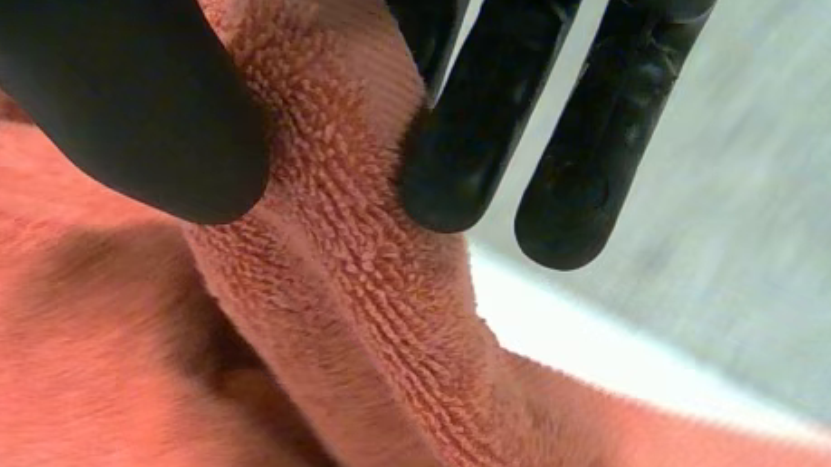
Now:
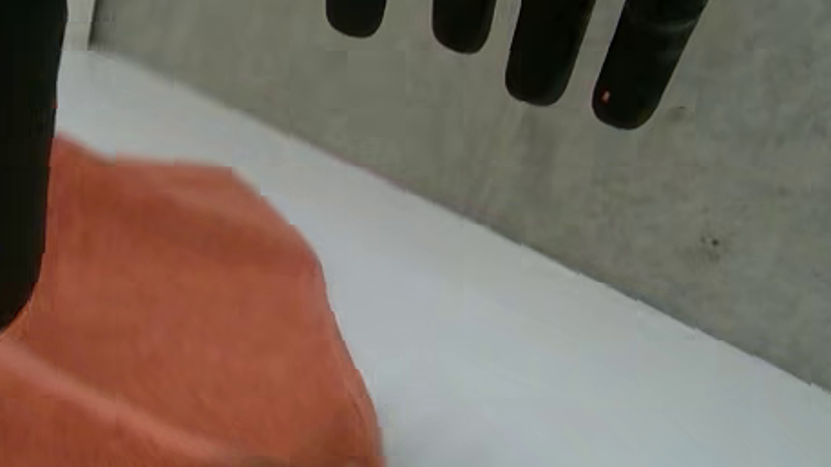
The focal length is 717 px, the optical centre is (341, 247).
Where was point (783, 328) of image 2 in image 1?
[727, 340]
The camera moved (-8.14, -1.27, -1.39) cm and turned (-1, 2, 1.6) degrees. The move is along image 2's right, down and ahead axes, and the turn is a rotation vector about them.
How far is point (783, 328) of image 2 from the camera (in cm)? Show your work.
Match in image 1: (727, 340)
Lens distortion: small
With the camera's turn undone = (727, 340) rotated by (1, -2, -1.6) degrees = (697, 316)
Parallax in x = 697 - 783 = -86 px
Pixels from centre = 697 - 341 = 356 px
Depth = (focal length · move right - pixels from centre · move ahead) / parallax = (717 · (-8.14) - 356 · (-1.39)) / (-86) = (-5836.38 - (-494.84)) / (-86) = -5341.54 / (-86) = 62.1 cm
